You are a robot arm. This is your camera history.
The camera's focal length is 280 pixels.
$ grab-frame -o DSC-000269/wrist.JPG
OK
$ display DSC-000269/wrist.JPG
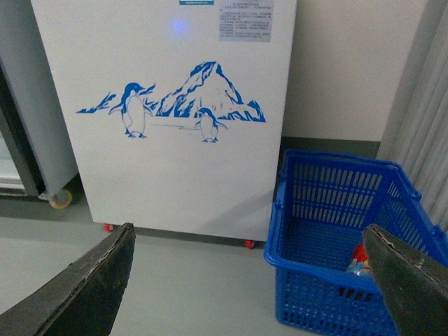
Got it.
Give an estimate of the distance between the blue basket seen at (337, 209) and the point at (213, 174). I get 0.433 meters.
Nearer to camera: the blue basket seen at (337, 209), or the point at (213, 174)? The closer one is the point at (213, 174).
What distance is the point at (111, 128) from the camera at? Roughly 0.649 meters.
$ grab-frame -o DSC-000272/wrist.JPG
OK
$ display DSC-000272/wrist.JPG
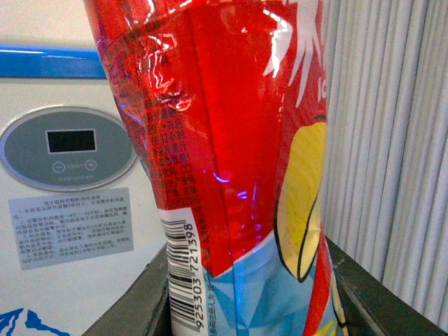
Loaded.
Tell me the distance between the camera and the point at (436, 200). About 0.465 meters from the camera.
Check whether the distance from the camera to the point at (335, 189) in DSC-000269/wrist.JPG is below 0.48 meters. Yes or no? No.
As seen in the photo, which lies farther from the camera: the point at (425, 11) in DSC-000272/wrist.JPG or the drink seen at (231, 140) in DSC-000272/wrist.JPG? My answer is the point at (425, 11) in DSC-000272/wrist.JPG.
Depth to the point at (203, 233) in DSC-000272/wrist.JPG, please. Around 0.065 meters.
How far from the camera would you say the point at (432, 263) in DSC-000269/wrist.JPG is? Its depth is about 0.077 meters.
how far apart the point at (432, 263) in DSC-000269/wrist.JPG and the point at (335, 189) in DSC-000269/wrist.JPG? That's roughly 0.800 meters.
